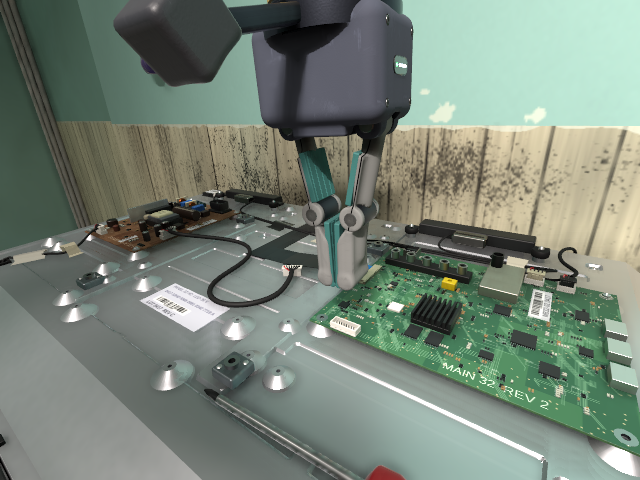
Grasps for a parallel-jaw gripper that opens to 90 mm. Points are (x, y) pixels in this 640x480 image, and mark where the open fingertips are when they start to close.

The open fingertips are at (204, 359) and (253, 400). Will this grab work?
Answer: Yes

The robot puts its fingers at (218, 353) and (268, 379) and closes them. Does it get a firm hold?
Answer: Yes

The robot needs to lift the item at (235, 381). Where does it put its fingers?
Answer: [[221, 353], [264, 382]]

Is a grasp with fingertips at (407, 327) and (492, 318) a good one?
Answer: No

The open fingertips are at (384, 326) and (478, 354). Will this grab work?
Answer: No

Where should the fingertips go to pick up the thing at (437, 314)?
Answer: [[403, 305], [473, 327]]

